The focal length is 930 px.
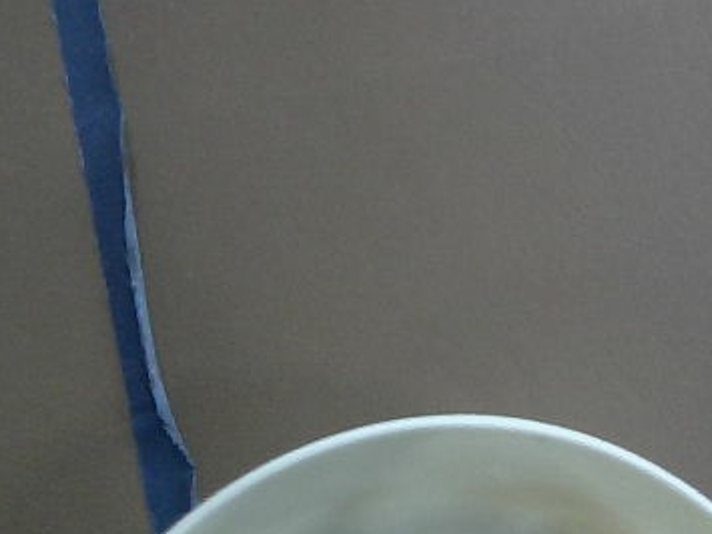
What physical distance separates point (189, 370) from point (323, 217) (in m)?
0.041

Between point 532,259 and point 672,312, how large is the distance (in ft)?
0.102

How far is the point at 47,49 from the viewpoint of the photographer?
0.676 ft

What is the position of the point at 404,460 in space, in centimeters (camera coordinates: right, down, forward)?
(0.9, 3.5, 17.2)

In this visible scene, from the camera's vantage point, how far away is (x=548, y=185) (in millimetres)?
196

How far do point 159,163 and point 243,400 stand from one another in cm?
5.3

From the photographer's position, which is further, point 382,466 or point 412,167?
point 412,167

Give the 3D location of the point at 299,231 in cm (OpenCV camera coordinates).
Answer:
(-1.1, -0.7, 19.6)

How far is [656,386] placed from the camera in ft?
0.611

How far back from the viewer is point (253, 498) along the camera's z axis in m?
0.170

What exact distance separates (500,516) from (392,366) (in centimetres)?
3.7

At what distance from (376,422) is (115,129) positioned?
8.2 cm

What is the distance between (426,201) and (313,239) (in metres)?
0.025

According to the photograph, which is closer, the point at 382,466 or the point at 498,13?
the point at 382,466

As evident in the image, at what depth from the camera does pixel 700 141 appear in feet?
0.645

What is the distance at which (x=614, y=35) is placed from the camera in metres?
0.203

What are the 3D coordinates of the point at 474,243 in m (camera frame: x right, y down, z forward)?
(0.025, -0.005, 0.194)

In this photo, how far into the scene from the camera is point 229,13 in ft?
0.677

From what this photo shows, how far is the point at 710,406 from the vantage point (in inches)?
7.28

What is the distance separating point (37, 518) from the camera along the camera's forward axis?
0.186 meters

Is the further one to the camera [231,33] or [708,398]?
[231,33]
